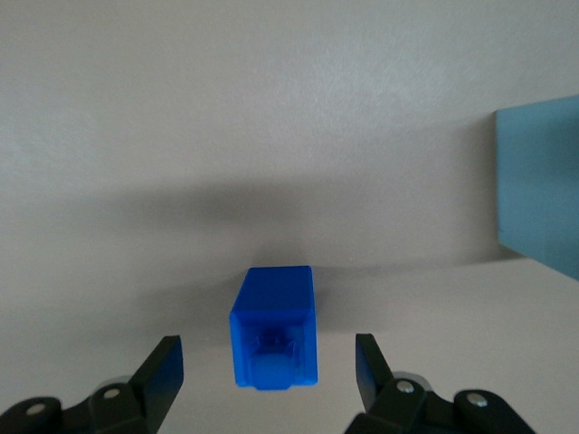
<question>When you look at this picture and think about how far things are from the camera, which would you say is nearer, pixel (372, 59) or pixel (545, 329)?</question>
<answer>Pixel (372, 59).</answer>
<question>What distance is pixel (166, 368) from the camera at (centimetres)? Roughly is fine.</question>
<answer>Around 13 centimeters.</answer>
<question>I want to know how far pixel (467, 399) is from the camera. [centimetres] Roughly is fine.</question>
<answer>Around 9 centimeters.</answer>
<question>Report the depth value at pixel (124, 51). [centimetres] Roughly is fine.</question>
<answer>Around 22 centimeters.</answer>
<question>From where this photo was taken, how far away is pixel (486, 337) (centimetres)? Roughly is fine.</question>
<answer>Around 26 centimeters.</answer>
